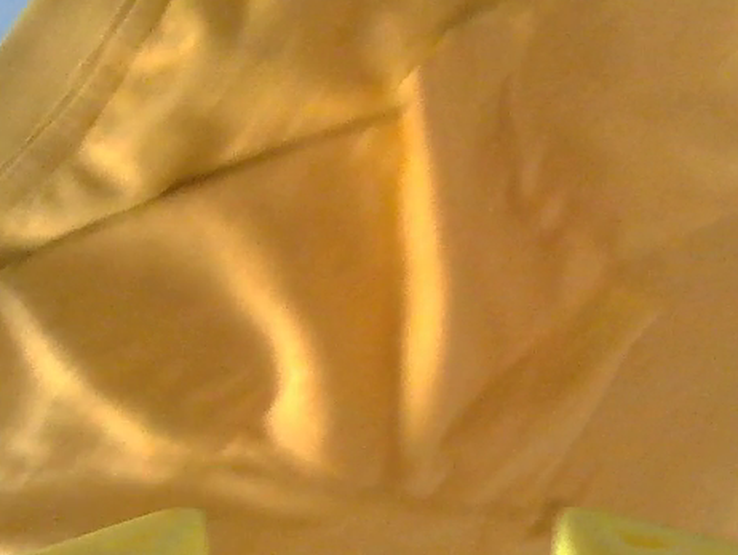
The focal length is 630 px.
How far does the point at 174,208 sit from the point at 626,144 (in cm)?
15.7

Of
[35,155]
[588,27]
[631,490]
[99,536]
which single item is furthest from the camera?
[631,490]

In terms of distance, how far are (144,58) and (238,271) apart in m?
0.064

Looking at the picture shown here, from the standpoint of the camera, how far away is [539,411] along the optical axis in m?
0.244

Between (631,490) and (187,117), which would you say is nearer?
(187,117)

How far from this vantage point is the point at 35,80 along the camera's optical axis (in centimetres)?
16.2

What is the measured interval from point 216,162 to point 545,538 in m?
0.205

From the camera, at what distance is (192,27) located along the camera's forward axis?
0.170 m

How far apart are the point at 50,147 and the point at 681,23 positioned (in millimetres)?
207

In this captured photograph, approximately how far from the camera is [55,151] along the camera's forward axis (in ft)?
0.549

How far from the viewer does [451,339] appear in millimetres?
222

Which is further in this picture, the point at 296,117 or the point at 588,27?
the point at 588,27

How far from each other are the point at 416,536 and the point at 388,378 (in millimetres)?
72

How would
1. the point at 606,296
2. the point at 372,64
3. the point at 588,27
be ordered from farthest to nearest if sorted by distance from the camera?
the point at 606,296
the point at 588,27
the point at 372,64

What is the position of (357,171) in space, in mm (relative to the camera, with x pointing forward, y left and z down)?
(195, 4, -32)

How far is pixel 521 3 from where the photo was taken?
0.651ft

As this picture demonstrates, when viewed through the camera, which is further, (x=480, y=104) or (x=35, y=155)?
(x=480, y=104)

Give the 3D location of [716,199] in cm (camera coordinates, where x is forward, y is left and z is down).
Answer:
(24.6, -13.7, -3.1)

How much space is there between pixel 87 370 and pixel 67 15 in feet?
0.318

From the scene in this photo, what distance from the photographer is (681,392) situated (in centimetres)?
26.8

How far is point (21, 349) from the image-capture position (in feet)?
0.582

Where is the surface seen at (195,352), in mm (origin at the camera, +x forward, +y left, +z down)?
(193, 53, 23)

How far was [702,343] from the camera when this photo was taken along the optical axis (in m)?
0.264
